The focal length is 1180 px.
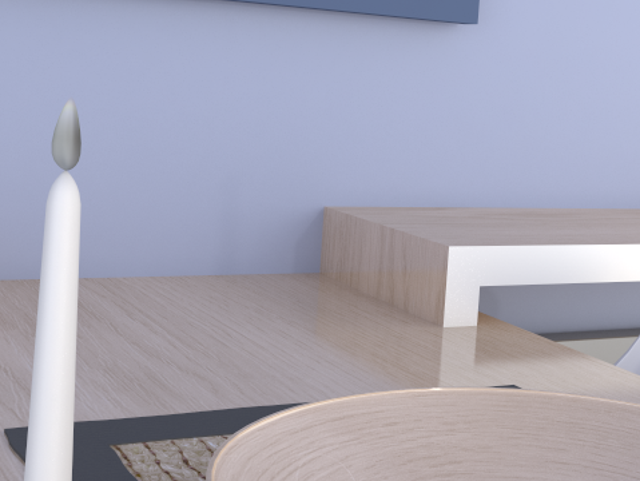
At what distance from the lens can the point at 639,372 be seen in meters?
1.82

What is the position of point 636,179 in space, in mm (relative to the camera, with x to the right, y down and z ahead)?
(669, -126, 2456)

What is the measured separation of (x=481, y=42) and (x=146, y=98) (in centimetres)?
66

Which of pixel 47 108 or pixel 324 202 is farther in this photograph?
pixel 324 202

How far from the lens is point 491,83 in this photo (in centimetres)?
228

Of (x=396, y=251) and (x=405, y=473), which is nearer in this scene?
(x=405, y=473)

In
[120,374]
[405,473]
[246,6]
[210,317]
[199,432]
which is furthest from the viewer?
[246,6]

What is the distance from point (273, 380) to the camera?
144 centimetres

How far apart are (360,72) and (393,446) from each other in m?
1.23

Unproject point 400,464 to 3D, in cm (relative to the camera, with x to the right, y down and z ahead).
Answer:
(7, 19, 102)

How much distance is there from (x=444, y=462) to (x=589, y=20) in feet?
5.00

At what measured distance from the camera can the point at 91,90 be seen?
1978mm

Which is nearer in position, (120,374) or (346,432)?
(346,432)

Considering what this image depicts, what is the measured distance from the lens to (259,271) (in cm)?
215

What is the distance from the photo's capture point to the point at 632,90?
95.1 inches

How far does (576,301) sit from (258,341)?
101cm

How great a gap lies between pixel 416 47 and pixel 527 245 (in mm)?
548

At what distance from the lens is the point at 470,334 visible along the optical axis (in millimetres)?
1738

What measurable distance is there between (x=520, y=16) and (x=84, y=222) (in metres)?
0.91

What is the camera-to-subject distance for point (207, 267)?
6.92 ft

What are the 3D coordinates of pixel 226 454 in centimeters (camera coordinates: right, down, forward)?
(-7, 16, 92)

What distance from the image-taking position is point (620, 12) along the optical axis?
2376mm

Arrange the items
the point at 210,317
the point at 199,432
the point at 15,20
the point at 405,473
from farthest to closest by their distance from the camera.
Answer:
the point at 15,20, the point at 210,317, the point at 199,432, the point at 405,473
